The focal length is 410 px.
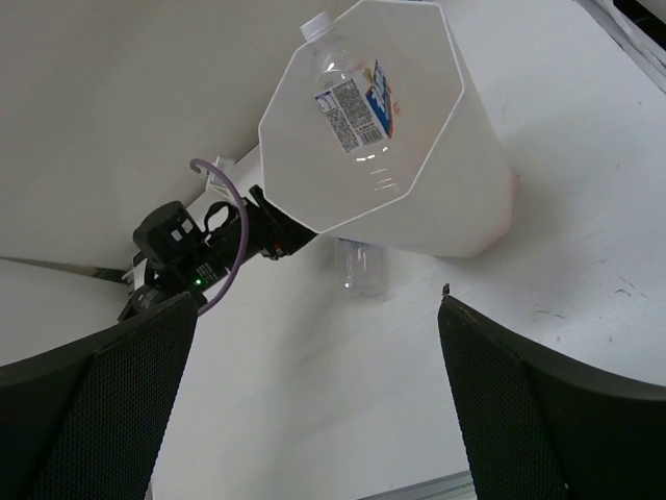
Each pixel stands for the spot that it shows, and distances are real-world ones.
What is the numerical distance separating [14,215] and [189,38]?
552 mm

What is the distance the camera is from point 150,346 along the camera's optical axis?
0.372 ft

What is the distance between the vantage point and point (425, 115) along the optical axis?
46.0 cm

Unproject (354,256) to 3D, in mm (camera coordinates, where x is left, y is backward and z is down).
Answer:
(-34, -672, 1)

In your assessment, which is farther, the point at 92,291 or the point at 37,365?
the point at 92,291

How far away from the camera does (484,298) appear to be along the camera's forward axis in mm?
537

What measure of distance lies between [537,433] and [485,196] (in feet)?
1.236

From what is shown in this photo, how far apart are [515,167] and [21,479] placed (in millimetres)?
583

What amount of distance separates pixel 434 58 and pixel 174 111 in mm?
551

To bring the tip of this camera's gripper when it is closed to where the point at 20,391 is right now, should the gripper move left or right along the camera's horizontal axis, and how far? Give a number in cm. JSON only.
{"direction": "left", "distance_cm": 4.6}

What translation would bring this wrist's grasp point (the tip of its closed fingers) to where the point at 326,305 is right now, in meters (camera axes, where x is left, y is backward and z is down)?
(0.006, -0.542, 0.067)

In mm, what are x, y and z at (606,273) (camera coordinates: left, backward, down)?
(-310, -459, 19)

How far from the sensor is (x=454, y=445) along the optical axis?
0.523m

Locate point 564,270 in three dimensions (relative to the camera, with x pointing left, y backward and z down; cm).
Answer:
(-27.8, -48.6, 1.7)

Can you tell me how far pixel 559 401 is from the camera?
7.0 centimetres

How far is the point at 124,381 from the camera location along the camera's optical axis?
0.325 ft

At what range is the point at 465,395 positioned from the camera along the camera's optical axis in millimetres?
119

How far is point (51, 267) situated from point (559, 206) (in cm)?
112.7

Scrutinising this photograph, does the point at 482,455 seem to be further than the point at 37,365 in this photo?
Yes

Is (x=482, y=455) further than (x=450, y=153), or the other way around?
(x=450, y=153)

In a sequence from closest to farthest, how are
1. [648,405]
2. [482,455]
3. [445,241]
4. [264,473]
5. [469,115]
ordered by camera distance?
[648,405] → [482,455] → [469,115] → [445,241] → [264,473]

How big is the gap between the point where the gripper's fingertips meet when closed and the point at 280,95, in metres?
0.341

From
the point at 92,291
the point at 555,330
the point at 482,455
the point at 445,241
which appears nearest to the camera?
the point at 482,455

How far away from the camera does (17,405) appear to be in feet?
0.216

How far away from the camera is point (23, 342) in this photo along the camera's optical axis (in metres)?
0.893

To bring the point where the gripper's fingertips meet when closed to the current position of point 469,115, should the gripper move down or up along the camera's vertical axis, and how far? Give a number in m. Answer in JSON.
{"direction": "up", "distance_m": 0.127}

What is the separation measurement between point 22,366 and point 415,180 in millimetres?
262
